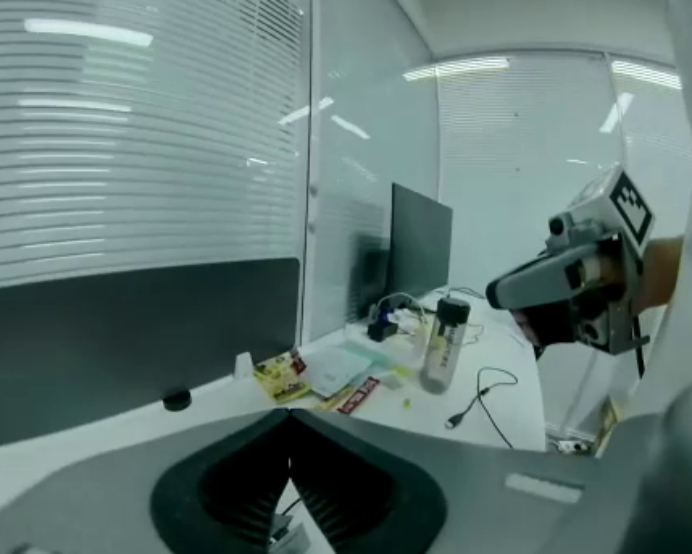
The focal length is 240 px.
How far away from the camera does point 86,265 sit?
0.224 metres

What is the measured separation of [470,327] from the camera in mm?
964

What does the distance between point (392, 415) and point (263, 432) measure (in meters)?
0.422

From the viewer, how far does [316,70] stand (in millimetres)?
560

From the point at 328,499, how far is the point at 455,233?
175.4 centimetres

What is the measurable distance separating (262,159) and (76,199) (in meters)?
0.362

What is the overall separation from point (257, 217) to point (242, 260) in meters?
0.112

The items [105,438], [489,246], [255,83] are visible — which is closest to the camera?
[105,438]

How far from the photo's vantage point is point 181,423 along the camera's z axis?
0.301 metres

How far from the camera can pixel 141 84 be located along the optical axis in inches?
9.53

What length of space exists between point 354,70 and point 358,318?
2.923 ft

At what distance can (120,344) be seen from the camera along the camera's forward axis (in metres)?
0.257

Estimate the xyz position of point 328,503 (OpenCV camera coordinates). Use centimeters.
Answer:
(-0.2, 9.1, 7.6)

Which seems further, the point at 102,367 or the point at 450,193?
the point at 450,193

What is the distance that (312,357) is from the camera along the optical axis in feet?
1.904

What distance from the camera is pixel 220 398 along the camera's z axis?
1.279 feet

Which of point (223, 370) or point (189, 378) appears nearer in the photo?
point (189, 378)

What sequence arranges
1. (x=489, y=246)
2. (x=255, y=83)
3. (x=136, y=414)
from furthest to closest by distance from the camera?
(x=489, y=246) → (x=255, y=83) → (x=136, y=414)

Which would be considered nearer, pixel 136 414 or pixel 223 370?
pixel 136 414

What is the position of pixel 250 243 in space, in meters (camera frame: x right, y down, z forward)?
(-0.198, -0.074, 0.482)

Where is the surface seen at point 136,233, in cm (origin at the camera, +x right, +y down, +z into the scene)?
(-31.8, -7.4, 28.5)

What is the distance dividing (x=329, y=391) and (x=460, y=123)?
186.3cm

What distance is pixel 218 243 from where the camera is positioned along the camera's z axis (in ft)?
1.366
